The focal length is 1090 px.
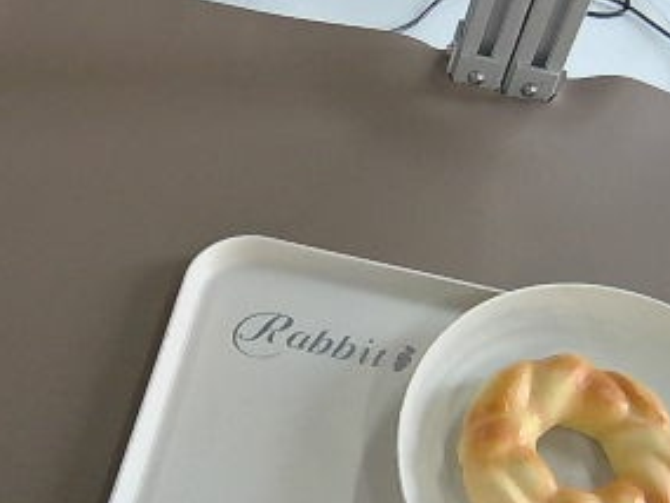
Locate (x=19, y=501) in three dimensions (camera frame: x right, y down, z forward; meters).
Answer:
(-0.130, 0.103, 0.453)

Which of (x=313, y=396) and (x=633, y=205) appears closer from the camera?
(x=313, y=396)

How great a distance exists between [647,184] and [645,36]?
0.307m

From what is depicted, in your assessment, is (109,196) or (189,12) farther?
(189,12)

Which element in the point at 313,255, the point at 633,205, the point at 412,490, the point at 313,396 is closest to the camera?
the point at 412,490

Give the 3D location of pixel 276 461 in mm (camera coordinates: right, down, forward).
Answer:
(-26, 92, 480)

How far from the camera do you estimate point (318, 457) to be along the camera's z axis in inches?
19.10

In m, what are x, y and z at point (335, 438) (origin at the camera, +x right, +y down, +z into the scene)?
(0.000, 0.084, 0.492)

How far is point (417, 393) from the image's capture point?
0.490 meters

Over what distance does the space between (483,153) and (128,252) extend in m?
0.211

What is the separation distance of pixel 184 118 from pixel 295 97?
0.066 metres

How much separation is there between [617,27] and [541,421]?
0.500 m

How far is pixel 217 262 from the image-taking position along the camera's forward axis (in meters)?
0.537

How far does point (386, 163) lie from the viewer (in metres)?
0.605

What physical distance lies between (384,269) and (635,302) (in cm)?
12.3

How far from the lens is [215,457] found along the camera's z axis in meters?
0.477

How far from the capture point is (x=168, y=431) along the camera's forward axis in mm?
481

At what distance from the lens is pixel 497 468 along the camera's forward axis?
1.521ft

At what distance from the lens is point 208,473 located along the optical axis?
0.472 meters

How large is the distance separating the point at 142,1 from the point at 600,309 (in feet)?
1.078

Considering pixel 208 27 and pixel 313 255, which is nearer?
pixel 313 255

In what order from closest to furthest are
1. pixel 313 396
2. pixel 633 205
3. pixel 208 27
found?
pixel 313 396 → pixel 633 205 → pixel 208 27

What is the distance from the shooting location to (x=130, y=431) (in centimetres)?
48.0
